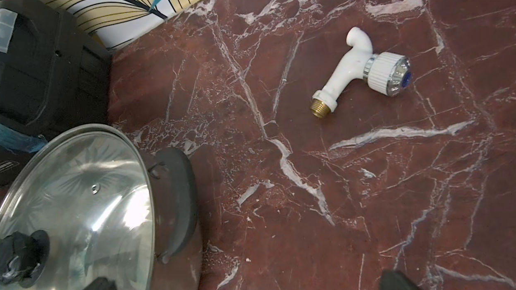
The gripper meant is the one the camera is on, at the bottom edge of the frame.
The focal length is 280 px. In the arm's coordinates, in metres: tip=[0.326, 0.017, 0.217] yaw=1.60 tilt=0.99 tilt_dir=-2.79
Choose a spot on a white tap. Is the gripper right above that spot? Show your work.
White tap: pixel (385, 69)
Where the gripper would land: (340, 277)
Offset right in the picture ≈ 0.071 m
Offset up in the picture ≈ 0.171 m
Picture right, in the arm's axes = (cos(yaw), sin(yaw)) = (cos(1.60), sin(1.60)) = (-0.029, 1.000)
Picture up, in the arm's axes = (-sin(yaw), cos(yaw)) = (-1.000, -0.029)
Move = offset right × picture right + offset up × picture up = 0.071 × (-0.029, 1.000) + 0.171 × (-1.000, -0.029) = (-0.173, 0.066) m
New position = tip + move = (0.326, 0.017) + (-0.173, 0.066) = (0.153, 0.083) m
Length of the move = √((-0.173)² + 0.066²) = 0.185 m
Lined up (within 0.02 m)? 0.185 ≥ 0.02, so no
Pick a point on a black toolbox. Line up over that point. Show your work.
Black toolbox: pixel (13, 81)
Where the gripper would land: (340, 277)
Offset right in the picture ≈ -0.360 m
Offset up in the picture ≈ 0.208 m
Picture right, in the arm's axes = (cos(yaw), sin(yaw)) = (cos(1.60), sin(1.60)) = (-0.029, 1.000)
Picture up, in the arm's axes = (-sin(yaw), cos(yaw)) = (-1.000, -0.029)
Move = offset right × picture right + offset up × picture up = -0.360 × (-0.029, 1.000) + 0.208 × (-1.000, -0.029) = (-0.198, -0.366) m
New position = tip + move = (0.326, 0.017) + (-0.198, -0.366) = (0.128, -0.349) m
Length of the move = √((-0.198)² + (-0.366)²) = 0.416 m
Lined up to begin with (within 0.02 m)? 0.416 ≥ 0.02, so no
